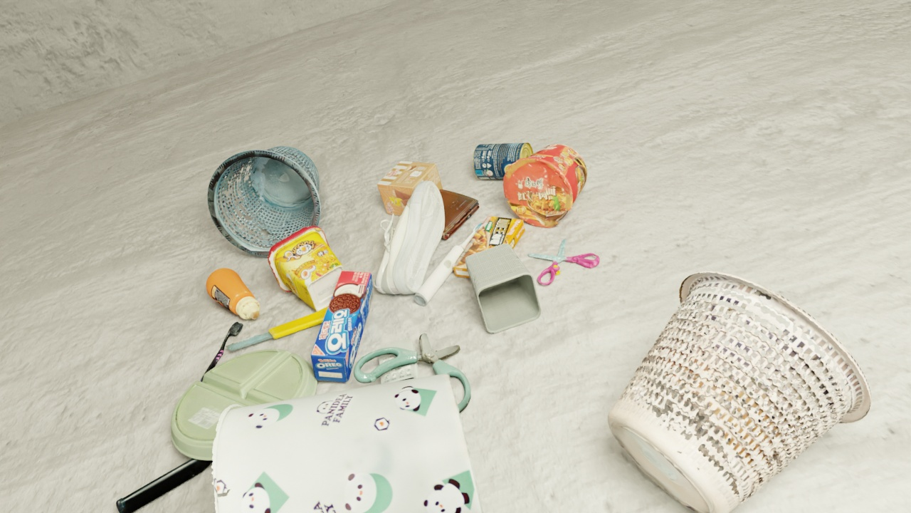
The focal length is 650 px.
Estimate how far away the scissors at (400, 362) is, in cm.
94.3
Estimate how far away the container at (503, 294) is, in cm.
103.7
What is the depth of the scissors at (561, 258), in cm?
110.5
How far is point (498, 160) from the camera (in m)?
1.323
